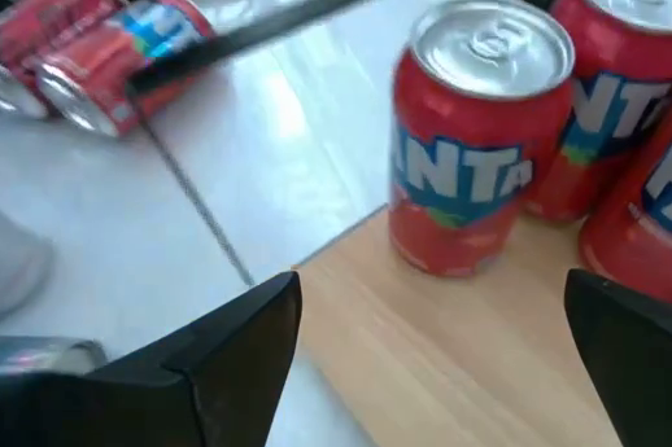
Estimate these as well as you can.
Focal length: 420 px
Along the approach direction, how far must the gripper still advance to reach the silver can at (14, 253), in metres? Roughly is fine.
0.12
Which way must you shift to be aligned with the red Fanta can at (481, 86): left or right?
right
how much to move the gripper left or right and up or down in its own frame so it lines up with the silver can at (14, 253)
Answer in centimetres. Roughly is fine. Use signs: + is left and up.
[22, -4]
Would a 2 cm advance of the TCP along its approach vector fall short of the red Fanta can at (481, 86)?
yep
